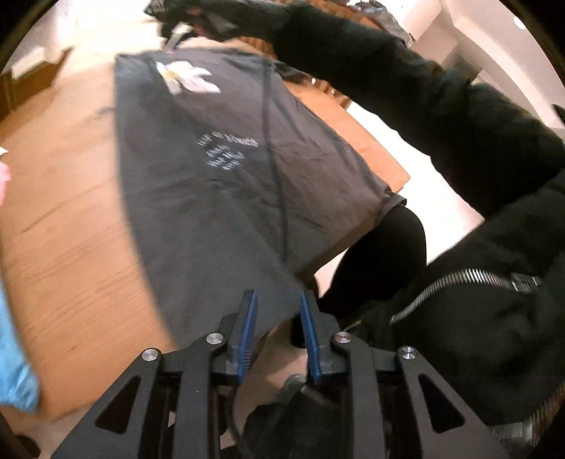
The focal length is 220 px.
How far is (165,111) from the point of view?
0.258 meters

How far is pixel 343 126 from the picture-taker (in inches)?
16.20

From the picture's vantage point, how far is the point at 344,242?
255 mm

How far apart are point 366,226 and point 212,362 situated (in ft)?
0.866

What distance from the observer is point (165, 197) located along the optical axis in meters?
0.209

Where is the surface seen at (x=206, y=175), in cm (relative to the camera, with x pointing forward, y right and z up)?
(23.6, -8.5, 7.5)

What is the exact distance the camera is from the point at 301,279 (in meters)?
0.218

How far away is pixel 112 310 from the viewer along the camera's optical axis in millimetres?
144

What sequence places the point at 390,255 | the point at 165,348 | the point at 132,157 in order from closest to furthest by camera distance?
the point at 165,348 → the point at 132,157 → the point at 390,255

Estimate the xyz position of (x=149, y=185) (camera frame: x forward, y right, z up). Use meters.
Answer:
(0.207, -0.145, 0.061)

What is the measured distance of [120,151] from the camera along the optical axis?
0.207m

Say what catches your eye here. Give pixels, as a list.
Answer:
- pale wooden tabletop (67,225)
- silver zip (471,276)

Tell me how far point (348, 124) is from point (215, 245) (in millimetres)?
406

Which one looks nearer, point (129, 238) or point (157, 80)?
point (129, 238)

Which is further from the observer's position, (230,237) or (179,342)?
(230,237)

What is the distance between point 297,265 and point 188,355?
6.47 inches

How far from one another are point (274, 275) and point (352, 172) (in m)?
0.207

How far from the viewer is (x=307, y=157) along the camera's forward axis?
29.3cm
